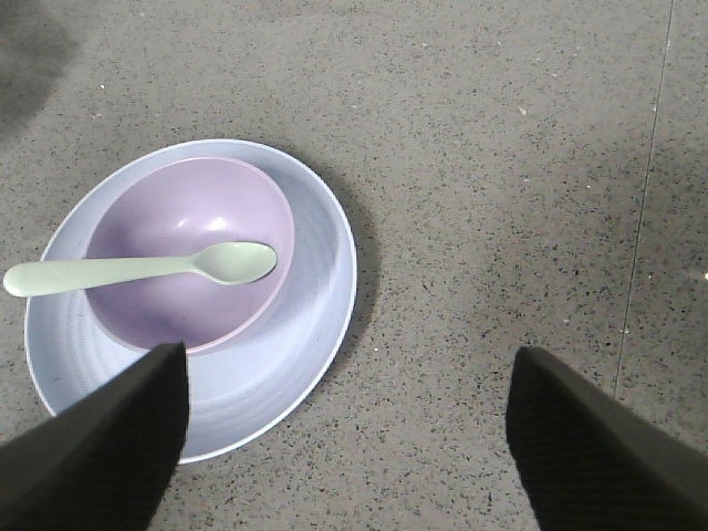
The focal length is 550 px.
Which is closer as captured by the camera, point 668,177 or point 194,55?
point 668,177

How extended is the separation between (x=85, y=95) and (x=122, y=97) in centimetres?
3.8

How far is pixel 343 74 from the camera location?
464 mm

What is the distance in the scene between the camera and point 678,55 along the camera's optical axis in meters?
0.425

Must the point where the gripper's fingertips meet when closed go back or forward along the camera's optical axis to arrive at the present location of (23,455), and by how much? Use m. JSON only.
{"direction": "back", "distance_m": 0.047}

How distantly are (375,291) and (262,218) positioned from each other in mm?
95

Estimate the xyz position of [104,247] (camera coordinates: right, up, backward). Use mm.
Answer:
(-163, 1, -359)

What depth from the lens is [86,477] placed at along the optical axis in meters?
0.074

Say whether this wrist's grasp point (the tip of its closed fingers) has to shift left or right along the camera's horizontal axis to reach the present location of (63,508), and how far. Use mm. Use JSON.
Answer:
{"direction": "left", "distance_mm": 36}

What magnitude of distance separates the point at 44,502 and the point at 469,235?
0.340 metres

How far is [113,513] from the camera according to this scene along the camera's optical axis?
0.082 metres

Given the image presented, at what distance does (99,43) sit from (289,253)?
0.353 meters

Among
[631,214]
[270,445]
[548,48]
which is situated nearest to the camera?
[270,445]

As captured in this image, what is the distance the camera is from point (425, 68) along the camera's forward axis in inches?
17.91

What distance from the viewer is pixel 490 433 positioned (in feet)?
1.057

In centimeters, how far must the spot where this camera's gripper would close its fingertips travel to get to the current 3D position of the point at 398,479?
22.5

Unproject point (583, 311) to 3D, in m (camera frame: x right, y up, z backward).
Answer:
(0.143, -0.040, -0.346)

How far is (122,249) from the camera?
37.0cm

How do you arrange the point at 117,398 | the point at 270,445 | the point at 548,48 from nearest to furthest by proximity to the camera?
1. the point at 117,398
2. the point at 270,445
3. the point at 548,48

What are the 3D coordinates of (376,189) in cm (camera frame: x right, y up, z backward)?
(1.6, 4.4, -40.8)

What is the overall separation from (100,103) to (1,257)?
157mm

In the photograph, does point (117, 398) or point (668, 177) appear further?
point (668, 177)

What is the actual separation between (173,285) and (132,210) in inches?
2.30

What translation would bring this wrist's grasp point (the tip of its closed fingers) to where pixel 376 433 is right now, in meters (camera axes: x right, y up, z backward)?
(0.013, -0.081, -0.211)

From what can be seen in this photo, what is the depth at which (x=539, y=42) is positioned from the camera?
0.451 m

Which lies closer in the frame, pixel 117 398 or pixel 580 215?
pixel 117 398

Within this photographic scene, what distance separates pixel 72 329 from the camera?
379 millimetres
